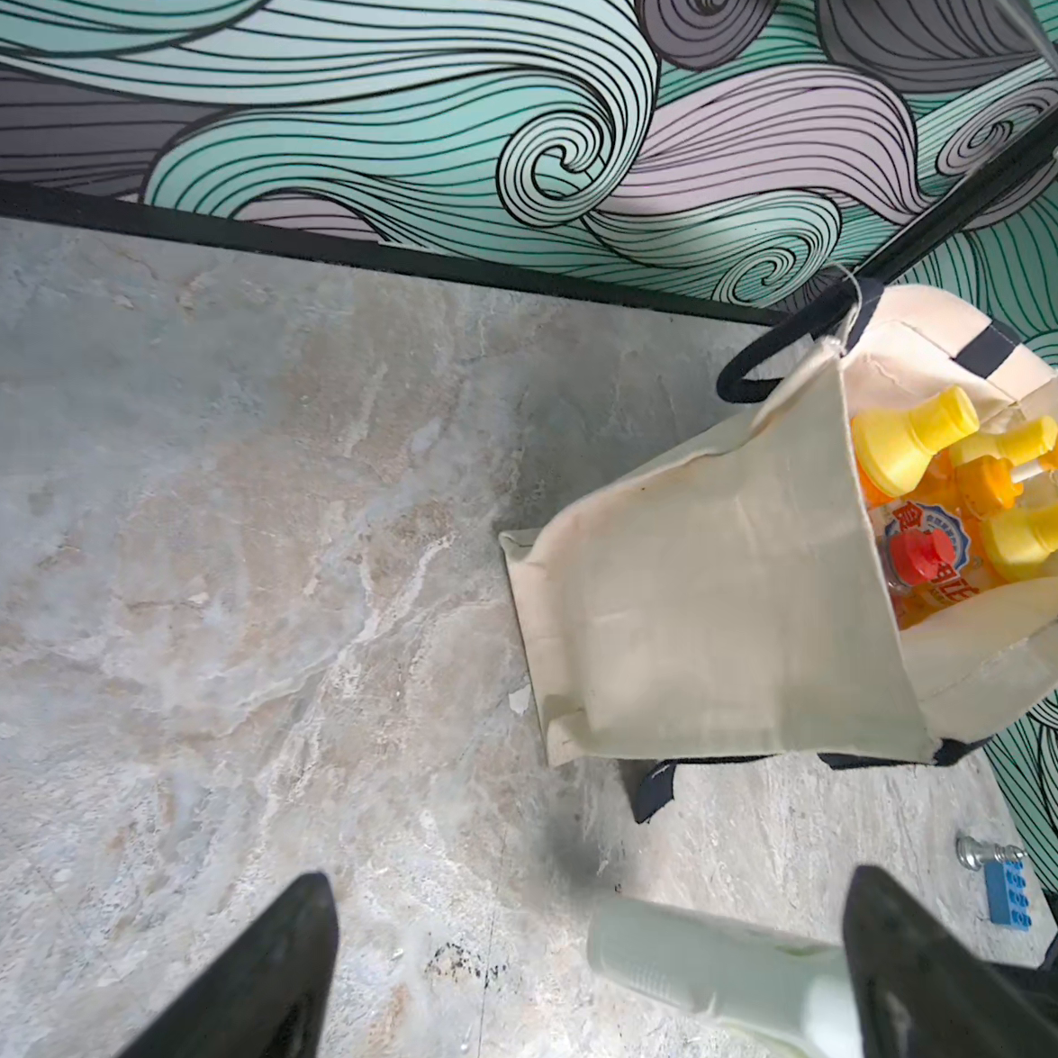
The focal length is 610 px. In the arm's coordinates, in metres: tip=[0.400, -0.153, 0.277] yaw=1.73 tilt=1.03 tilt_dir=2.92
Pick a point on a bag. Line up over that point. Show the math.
Bag: pixel (705, 618)
Going straight down, the gripper lands at: (303, 871)
Offset right in the picture ≈ 0.129 m
Offset up in the picture ≈ 0.099 m
Picture right, in the arm's axes = (cos(yaw), sin(yaw)) = (cos(1.73), sin(1.73)) = (-0.159, 0.987)
Picture up, in the arm's axes = (-sin(yaw), cos(yaw)) = (-0.987, -0.159)
Move = offset right × picture right + offset up × picture up = 0.129 × (-0.159, 0.987) + 0.099 × (-0.987, -0.159) = (-0.118, 0.112) m
New position = tip + move = (0.400, -0.153) + (-0.118, 0.112) = (0.282, -0.041) m
Length of the move = √((-0.118)² + 0.112²) = 0.163 m
Lined up to begin with (within 0.02 m)? 0.163 ≥ 0.02, so no
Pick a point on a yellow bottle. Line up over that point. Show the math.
Yellow bottle: pixel (898, 438)
Going straight down, the gripper lands at: (303, 871)
Offset right in the picture ≈ 0.256 m
Offset up in the picture ≈ 0.215 m
Picture right, in the arm's axes = (cos(yaw), sin(yaw)) = (cos(1.73), sin(1.73)) = (-0.159, 0.987)
Picture up, in the arm's axes = (-sin(yaw), cos(yaw)) = (-0.987, -0.159)
Move = offset right × picture right + offset up × picture up = 0.256 × (-0.159, 0.987) + 0.215 × (-0.987, -0.159) = (-0.253, 0.218) m
New position = tip + move = (0.400, -0.153) + (-0.253, 0.218) = (0.147, 0.065) m
Length of the move = √((-0.253)² + 0.218²) = 0.334 m
Lined up to begin with (within 0.02 m)? 0.334 ≥ 0.02, so no
